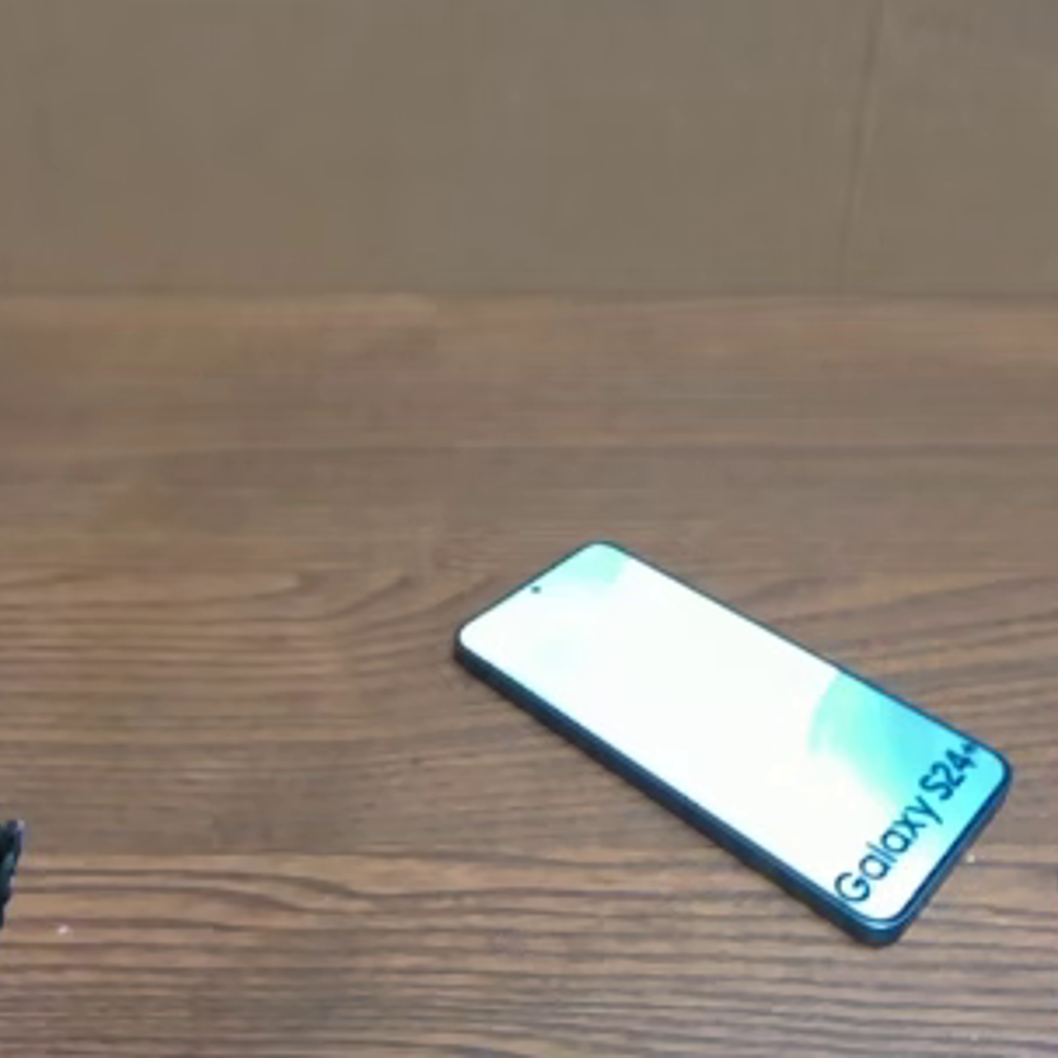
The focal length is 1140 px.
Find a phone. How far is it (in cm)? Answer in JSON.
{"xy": [839, 790], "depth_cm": 31.2}
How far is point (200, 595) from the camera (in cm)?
40.0
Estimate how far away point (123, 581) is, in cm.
40.8
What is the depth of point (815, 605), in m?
0.397
